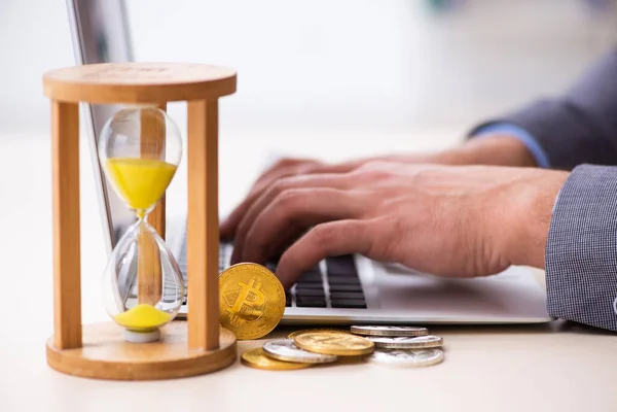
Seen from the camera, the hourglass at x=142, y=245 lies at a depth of 0.742 metres.
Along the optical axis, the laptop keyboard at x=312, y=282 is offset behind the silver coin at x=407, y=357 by 0.134 metres.
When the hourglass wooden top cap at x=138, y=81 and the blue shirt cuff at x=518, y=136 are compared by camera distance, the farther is the blue shirt cuff.
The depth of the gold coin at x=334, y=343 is 0.745 metres.
